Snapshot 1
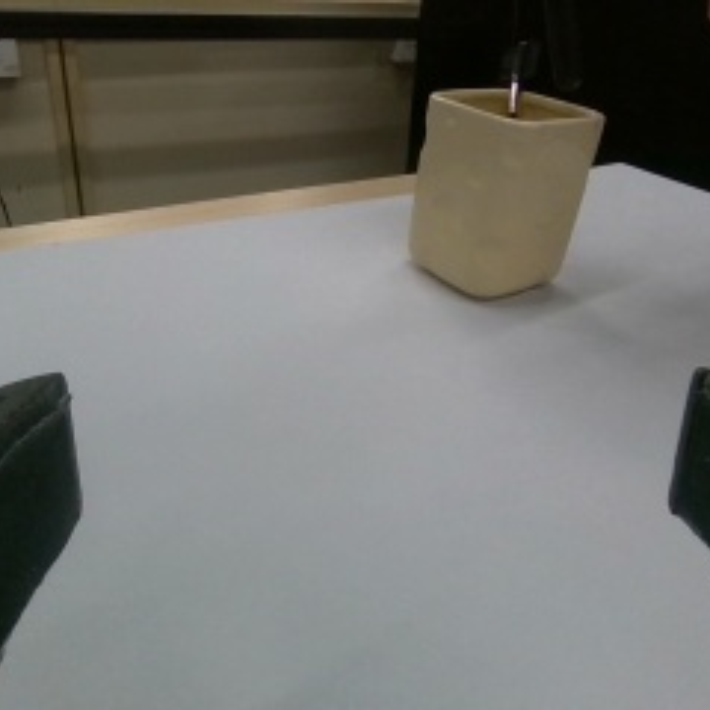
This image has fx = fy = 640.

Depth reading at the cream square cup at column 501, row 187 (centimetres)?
35.3 cm

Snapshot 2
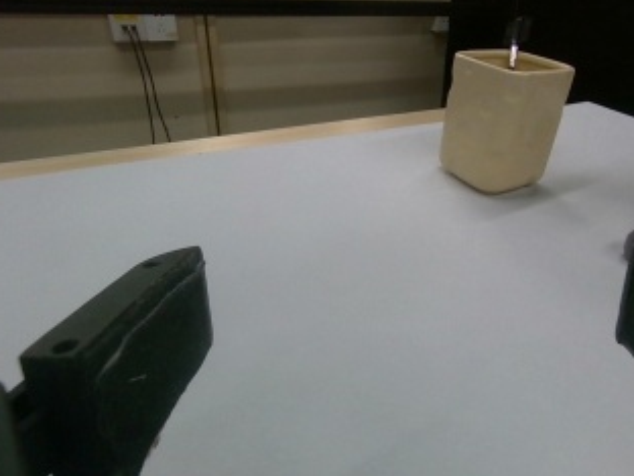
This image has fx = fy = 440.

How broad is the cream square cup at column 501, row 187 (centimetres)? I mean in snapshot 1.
9.9 cm

